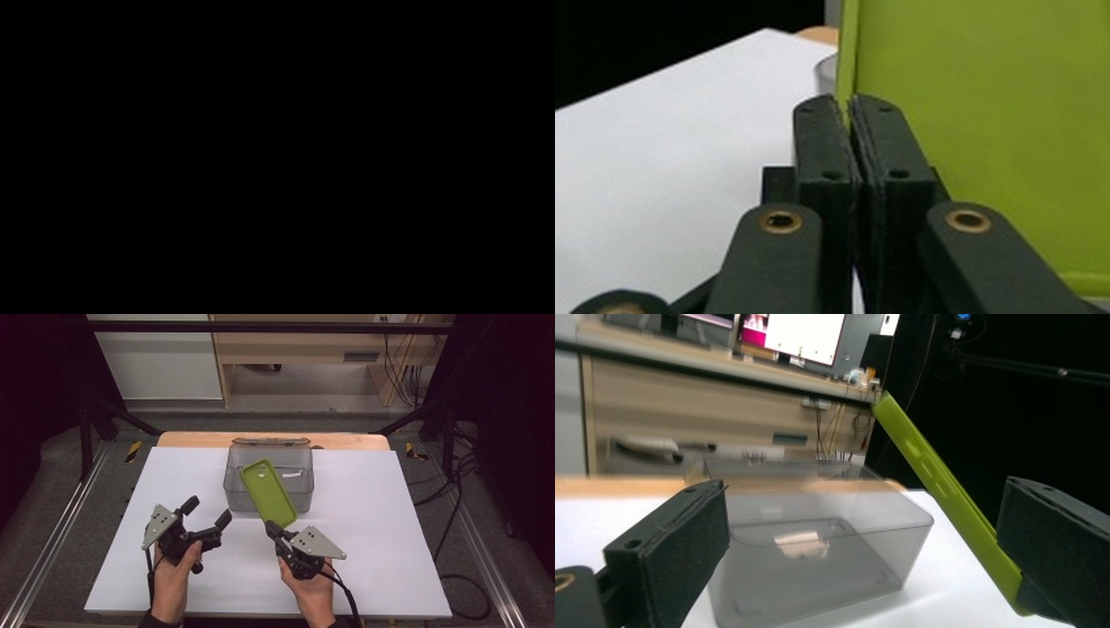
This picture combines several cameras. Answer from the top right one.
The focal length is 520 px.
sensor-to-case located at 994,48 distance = 0.139 m
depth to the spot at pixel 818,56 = 0.564 m
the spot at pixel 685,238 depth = 0.317 m
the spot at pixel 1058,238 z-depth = 0.112 m
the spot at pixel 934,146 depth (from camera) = 0.119 m
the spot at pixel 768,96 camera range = 0.483 m
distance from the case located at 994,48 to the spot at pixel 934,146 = 0.039 m
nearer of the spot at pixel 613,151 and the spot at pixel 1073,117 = the spot at pixel 1073,117
